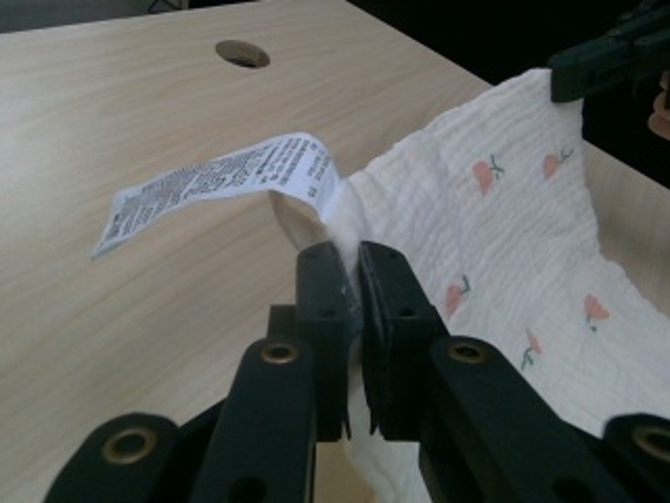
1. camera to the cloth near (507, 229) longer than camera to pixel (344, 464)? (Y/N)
Y
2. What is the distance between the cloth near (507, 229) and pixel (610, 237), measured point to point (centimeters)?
Around 17.3 centimeters
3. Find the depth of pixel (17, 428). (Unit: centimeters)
Around 15.5 centimeters
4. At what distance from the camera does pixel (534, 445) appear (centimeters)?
Around 5.4 centimeters
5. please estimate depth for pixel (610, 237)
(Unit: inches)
Around 15.0 inches
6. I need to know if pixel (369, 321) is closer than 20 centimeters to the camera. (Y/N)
Y
